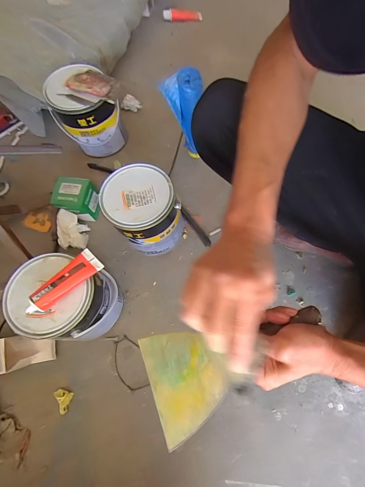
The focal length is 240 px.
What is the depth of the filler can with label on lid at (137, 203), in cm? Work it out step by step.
Endpoints: (145, 163), (145, 254)
Actual size ~ 21.8 cm
Apparent size = 254 - 163 = 91 px
Depth = focal length * actual size / apparent size = 240 * 21.8 / 91 = 57.5 cm
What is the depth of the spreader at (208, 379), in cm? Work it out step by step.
Endpoints: (144, 367), (321, 318)
Actual size ~ 22.1 cm
Apparent size = sqrt((321 - 144)**2 + (367 - 318)**2) = 184 px
Depth = focal length * actual size / apparent size = 240 * 22.1 / 184 = 28.8 cm
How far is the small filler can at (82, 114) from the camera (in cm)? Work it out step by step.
Endpoints: (62, 66), (109, 156)
Actual size ~ 27.7 cm
Apparent size = sqrt((109 - 62)**2 + (156 - 66)**2) = 102 px
Depth = focal length * actual size / apparent size = 240 * 27.7 / 102 = 65.2 cm
